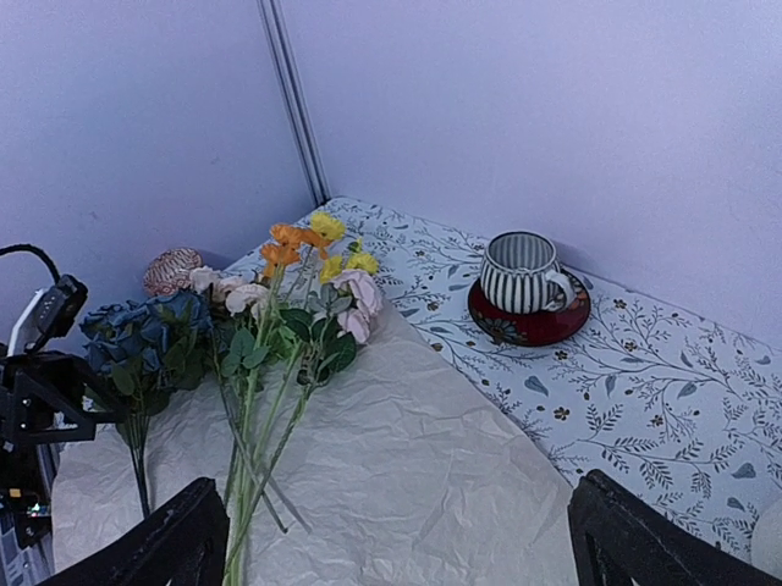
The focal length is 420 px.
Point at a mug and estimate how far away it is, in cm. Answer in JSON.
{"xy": [522, 281], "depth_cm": 45.7}
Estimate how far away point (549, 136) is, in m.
0.477
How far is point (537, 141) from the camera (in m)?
0.493
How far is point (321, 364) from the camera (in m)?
0.461
